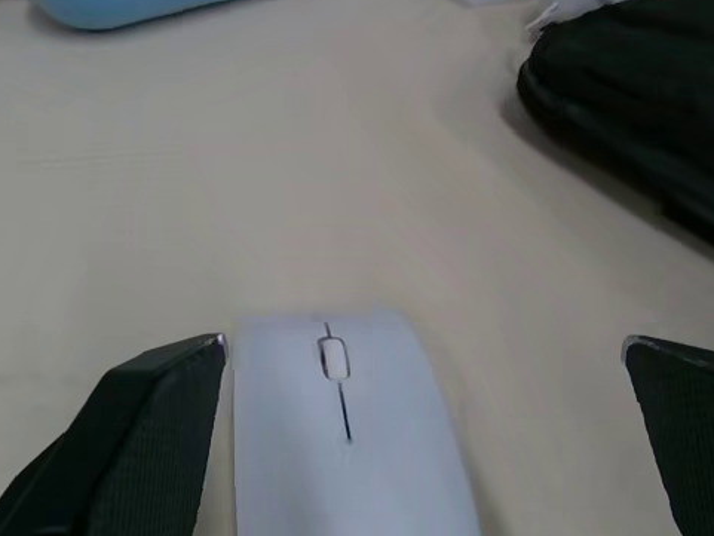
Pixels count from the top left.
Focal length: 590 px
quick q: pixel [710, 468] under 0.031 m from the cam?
No.
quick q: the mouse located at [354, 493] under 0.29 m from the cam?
Yes.
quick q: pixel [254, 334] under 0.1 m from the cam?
No.
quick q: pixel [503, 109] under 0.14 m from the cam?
No.
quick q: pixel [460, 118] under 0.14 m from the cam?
No.
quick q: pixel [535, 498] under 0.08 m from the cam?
No.
